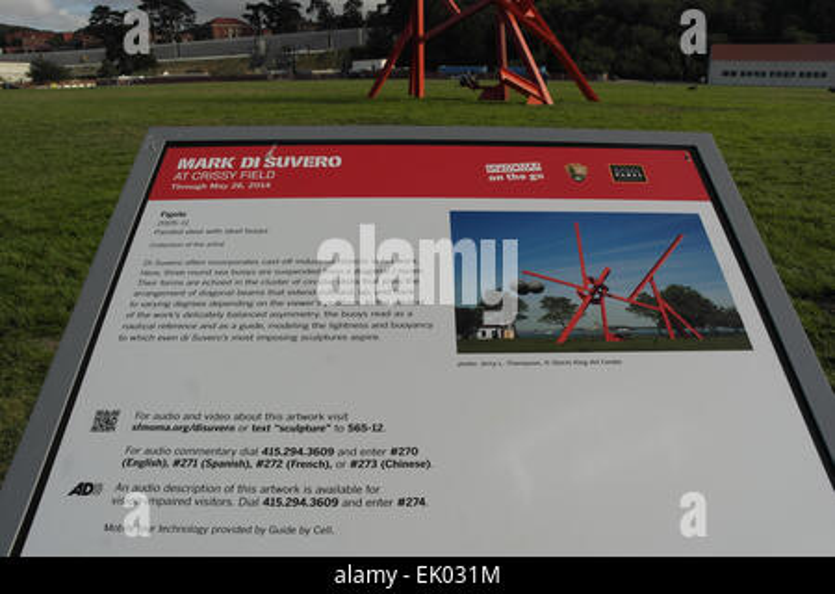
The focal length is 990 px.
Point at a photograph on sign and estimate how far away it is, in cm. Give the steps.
Location: (615, 286)
Opposite edges: (459, 271), (730, 297)
Size in pixels = sqrt((730 - 459)^2 + (297 - 271)^2) = 272 px
Actual size ≈ 35.0 cm
Distance from the camera = focal length * actual size / size in pixels = 990 * 35.0 / 272 = 127.4 cm
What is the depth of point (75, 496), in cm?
113.2
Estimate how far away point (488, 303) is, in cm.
126.0
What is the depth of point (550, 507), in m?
1.116
